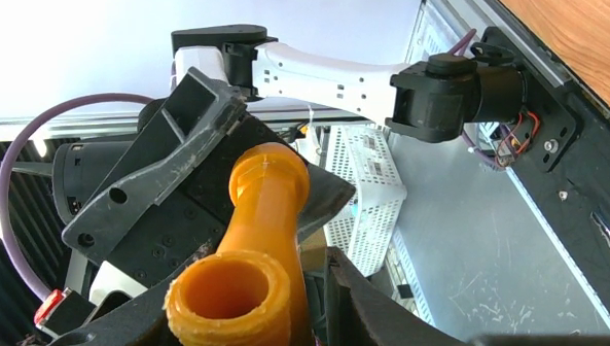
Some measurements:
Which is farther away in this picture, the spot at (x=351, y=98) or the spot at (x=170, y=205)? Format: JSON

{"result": "spot at (x=351, y=98)"}

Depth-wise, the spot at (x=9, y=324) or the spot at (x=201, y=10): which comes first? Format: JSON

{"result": "spot at (x=201, y=10)"}

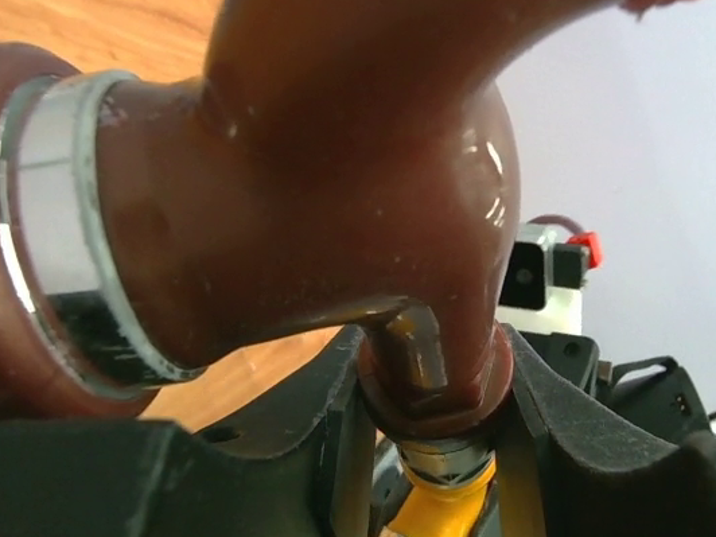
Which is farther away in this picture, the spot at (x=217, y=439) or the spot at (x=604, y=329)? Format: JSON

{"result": "spot at (x=604, y=329)"}

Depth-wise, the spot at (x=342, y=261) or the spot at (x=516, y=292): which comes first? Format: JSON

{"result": "spot at (x=342, y=261)"}

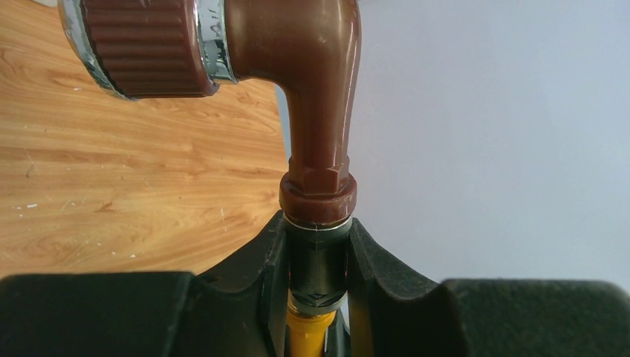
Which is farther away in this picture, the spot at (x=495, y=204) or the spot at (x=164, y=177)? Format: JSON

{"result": "spot at (x=495, y=204)"}

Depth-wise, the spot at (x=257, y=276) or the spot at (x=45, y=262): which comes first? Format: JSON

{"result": "spot at (x=257, y=276)"}

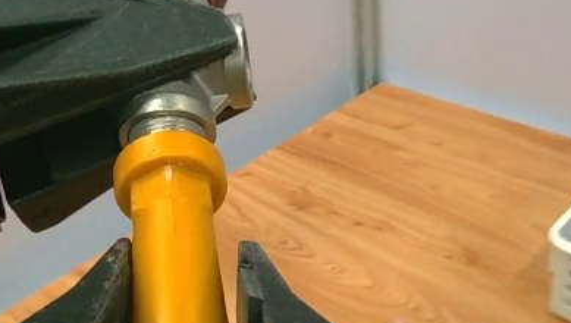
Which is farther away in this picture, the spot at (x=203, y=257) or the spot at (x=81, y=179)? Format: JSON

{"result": "spot at (x=81, y=179)"}

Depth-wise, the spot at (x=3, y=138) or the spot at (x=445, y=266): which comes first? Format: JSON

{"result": "spot at (x=3, y=138)"}

